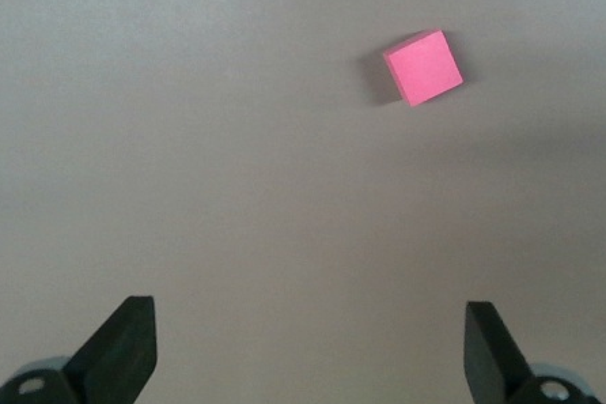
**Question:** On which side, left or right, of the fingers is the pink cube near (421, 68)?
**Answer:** Right.

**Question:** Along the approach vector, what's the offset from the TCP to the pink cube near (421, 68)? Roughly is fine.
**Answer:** Roughly 0.38 metres.

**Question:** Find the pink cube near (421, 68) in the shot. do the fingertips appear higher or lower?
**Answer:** Lower.

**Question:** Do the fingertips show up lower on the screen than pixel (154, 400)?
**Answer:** No.

